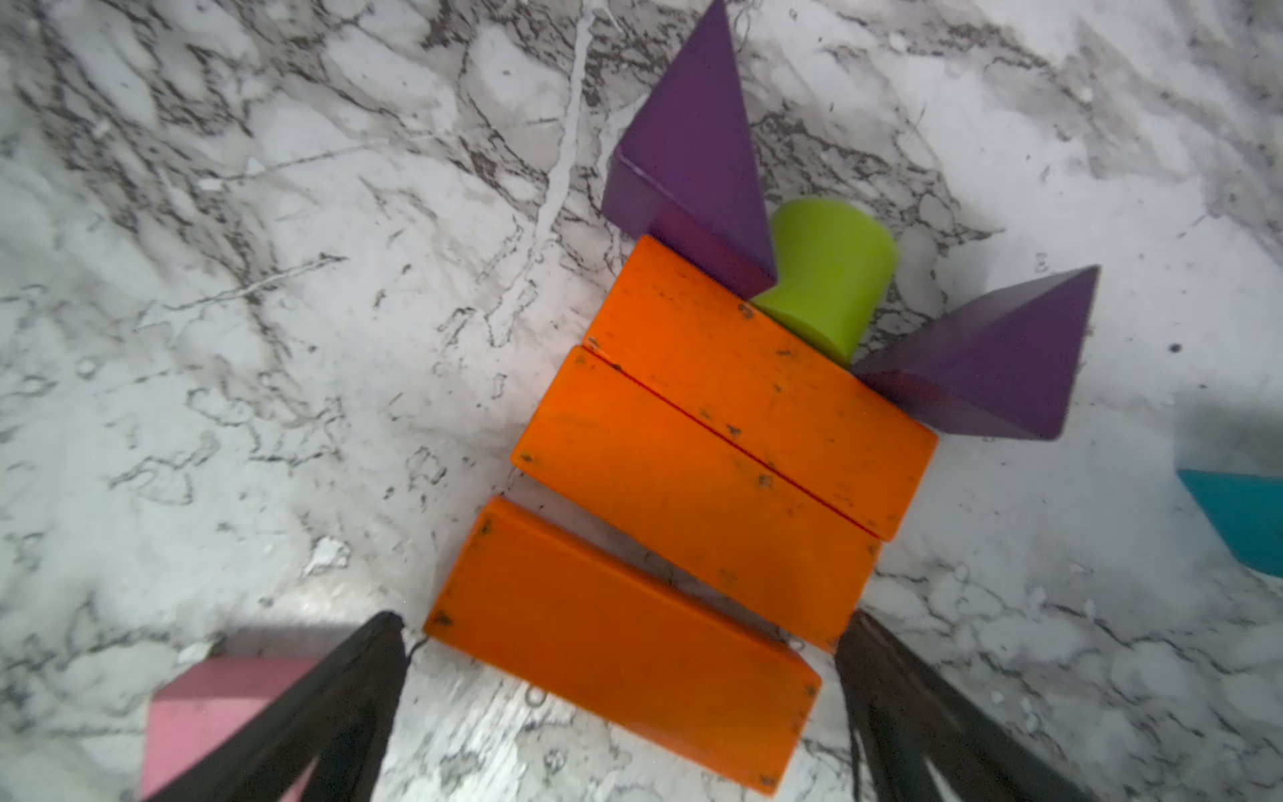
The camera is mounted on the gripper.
[request] What's the depth of the pink bar near [208, 715] in this frame? Roughly is fine.
[reply] 3 inches
[request] What's the distance to the green peg from the camera position? Roughly is fine.
[reply] 4 inches
[request] From end to end, how long is the lowest orange bar near [617, 645]? Roughly is fine.
[reply] 3 inches
